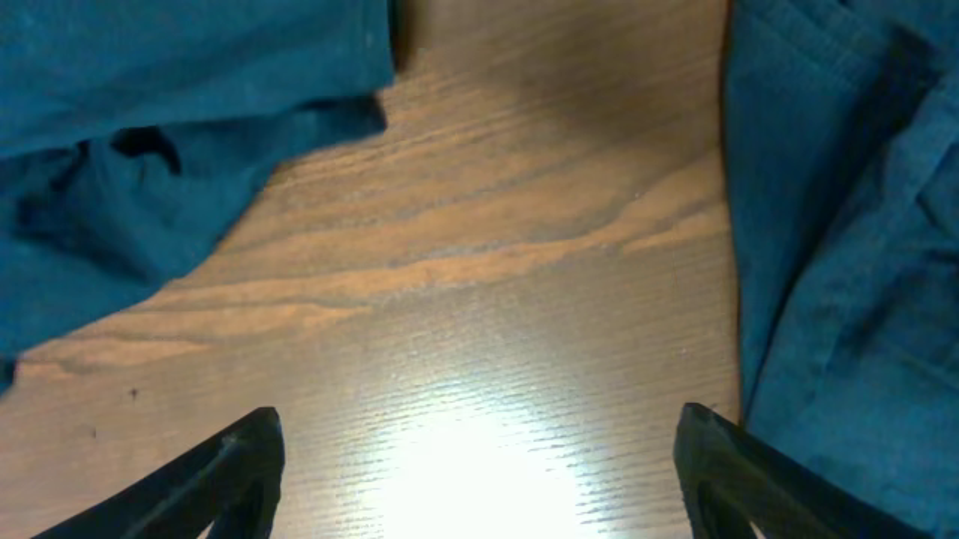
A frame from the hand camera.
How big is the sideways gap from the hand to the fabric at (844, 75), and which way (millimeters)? right 168 mm
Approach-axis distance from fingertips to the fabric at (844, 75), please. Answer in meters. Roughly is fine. 0.17 m
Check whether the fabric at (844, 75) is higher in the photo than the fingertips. yes
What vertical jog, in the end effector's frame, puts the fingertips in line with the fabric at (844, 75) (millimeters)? up 60 mm
